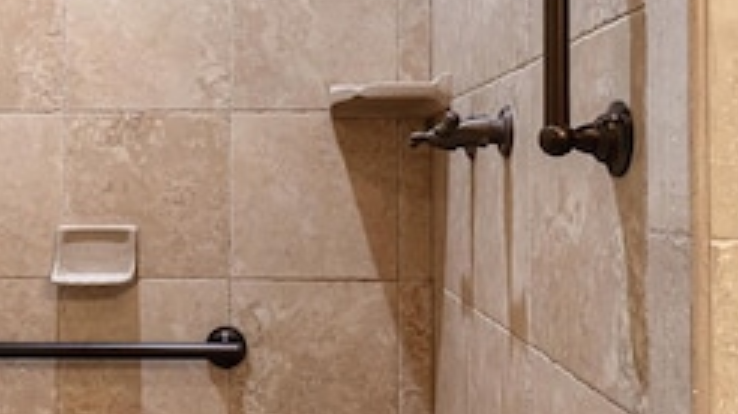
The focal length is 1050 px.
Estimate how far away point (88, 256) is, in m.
2.00
